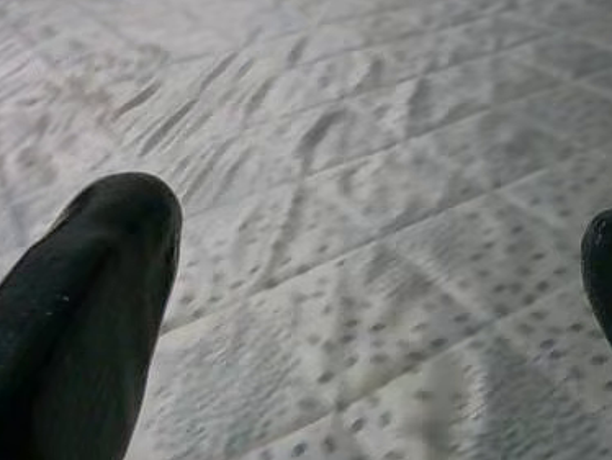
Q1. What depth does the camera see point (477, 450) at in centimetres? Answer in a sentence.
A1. Seen from the camera, point (477, 450) lies at a depth of 29.7 centimetres.

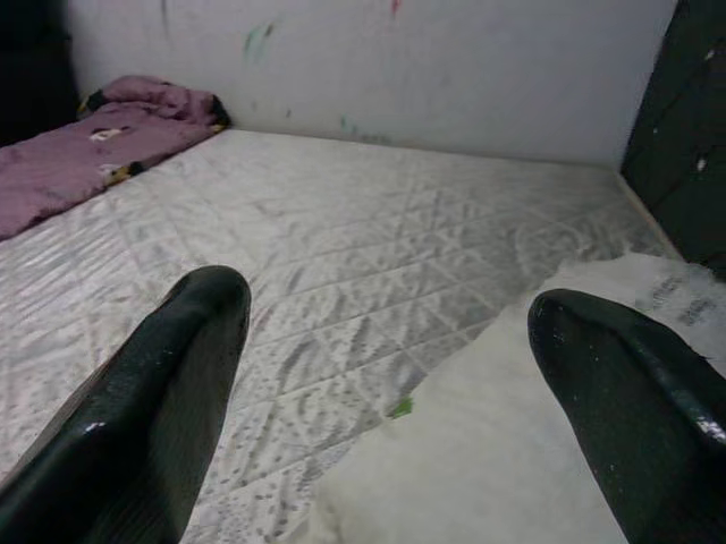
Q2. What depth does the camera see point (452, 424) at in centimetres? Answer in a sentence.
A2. Seen from the camera, point (452, 424) lies at a depth of 39.4 centimetres.

